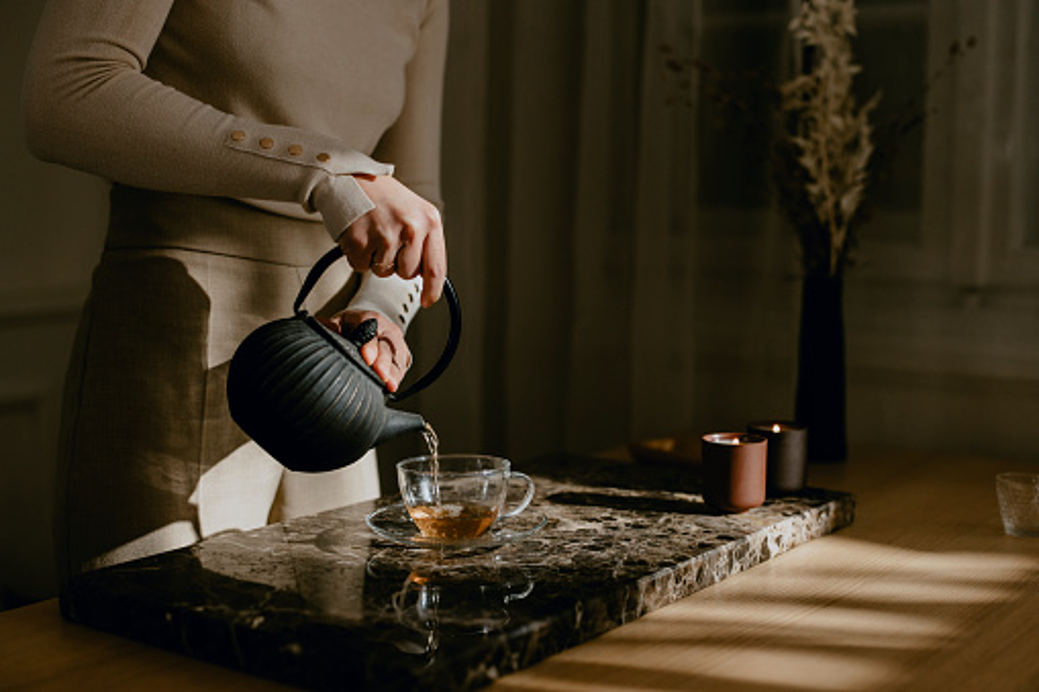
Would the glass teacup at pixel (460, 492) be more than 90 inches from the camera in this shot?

No.

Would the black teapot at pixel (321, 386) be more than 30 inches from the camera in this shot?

Yes.

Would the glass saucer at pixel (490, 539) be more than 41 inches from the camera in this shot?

Yes.

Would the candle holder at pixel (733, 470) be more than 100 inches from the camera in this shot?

No.

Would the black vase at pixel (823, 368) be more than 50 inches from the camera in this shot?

Yes.

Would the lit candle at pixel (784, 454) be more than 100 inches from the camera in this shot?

No.

